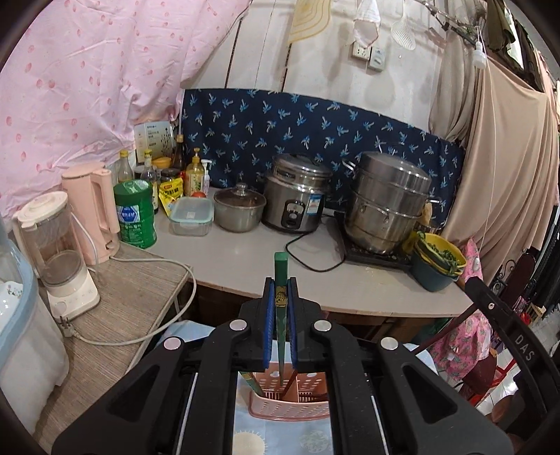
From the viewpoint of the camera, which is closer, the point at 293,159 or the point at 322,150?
the point at 293,159

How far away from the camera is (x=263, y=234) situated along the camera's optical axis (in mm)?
782

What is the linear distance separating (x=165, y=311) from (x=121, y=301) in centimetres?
11.1

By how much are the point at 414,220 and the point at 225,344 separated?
76.4 centimetres

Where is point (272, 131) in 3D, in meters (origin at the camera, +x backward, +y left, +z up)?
(-0.897, 0.039, 0.429)

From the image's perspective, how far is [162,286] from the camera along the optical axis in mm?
430

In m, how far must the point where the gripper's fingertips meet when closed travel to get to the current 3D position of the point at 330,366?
0.078

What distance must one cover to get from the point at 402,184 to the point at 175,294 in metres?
0.687

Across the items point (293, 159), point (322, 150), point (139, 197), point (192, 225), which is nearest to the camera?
point (139, 197)

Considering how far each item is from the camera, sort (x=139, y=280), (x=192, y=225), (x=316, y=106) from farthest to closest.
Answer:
1. (x=316, y=106)
2. (x=192, y=225)
3. (x=139, y=280)

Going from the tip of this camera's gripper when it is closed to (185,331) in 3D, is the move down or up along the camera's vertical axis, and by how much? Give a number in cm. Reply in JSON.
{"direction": "down", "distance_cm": 20.1}

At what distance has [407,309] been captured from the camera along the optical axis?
1.776 feet

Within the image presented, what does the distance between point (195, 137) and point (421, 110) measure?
119.8 cm

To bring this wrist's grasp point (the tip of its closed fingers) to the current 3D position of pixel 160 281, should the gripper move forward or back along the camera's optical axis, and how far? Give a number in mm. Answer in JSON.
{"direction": "forward", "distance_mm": 310}

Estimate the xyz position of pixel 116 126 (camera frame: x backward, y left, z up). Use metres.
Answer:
(-0.520, 0.568, 0.348)

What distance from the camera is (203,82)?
2.889 feet

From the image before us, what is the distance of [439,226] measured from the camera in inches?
34.25

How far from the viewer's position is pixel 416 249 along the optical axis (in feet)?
2.249

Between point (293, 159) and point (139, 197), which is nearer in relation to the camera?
point (139, 197)

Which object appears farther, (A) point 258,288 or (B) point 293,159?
(B) point 293,159

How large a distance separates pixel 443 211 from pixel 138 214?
125.3cm

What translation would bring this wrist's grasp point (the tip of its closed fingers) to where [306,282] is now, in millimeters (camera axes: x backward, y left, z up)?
(-463, -73, -122)

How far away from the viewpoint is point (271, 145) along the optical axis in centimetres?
93.3

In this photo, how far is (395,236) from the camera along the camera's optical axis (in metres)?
0.662

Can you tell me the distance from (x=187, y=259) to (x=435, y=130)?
4.258 ft

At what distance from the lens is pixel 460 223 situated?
83.0cm

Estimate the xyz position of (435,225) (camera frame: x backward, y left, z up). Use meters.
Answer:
(-0.808, -0.712, 0.007)
